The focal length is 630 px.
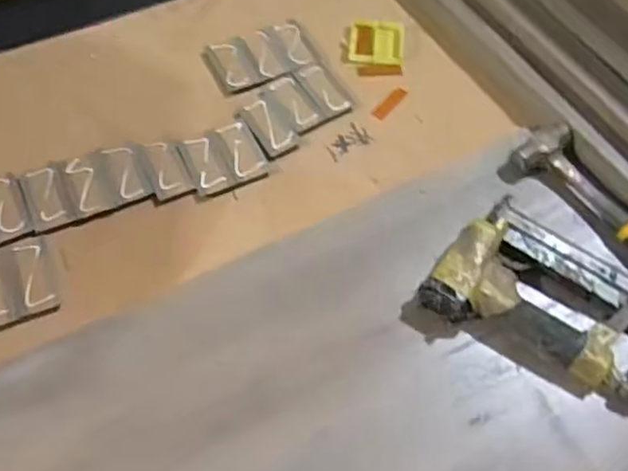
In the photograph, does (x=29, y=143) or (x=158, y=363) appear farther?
(x=29, y=143)

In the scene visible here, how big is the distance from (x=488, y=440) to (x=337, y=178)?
300mm

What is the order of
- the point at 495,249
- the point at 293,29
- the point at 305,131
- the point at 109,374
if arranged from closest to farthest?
the point at 109,374 < the point at 495,249 < the point at 305,131 < the point at 293,29

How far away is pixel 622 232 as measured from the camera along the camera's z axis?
2.114 ft

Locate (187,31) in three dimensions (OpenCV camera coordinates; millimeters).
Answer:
(-159, -257, 790)

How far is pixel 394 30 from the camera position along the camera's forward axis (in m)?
0.80

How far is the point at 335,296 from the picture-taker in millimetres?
588

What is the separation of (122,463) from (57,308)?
163 mm

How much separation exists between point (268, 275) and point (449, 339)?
0.18 m

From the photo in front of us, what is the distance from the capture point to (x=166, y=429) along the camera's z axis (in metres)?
0.53

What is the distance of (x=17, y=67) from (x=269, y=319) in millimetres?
462

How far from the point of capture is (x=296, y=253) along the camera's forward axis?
60.9 cm

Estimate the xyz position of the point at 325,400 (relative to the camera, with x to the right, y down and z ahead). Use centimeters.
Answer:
(1.0, 14.3, 54.7)

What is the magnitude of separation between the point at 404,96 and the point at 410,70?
0.04 metres

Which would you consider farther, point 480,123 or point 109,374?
point 480,123

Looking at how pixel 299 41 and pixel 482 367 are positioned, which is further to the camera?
pixel 299 41

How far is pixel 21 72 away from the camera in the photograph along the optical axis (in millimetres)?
758

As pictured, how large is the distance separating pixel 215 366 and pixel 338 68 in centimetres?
39.6

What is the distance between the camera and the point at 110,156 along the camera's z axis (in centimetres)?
67.1

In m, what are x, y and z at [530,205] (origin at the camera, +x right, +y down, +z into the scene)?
(0.228, -0.032, 0.667)

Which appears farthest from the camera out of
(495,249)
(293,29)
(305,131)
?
(293,29)

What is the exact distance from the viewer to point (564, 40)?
0.75 m

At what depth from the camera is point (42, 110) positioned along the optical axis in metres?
0.76
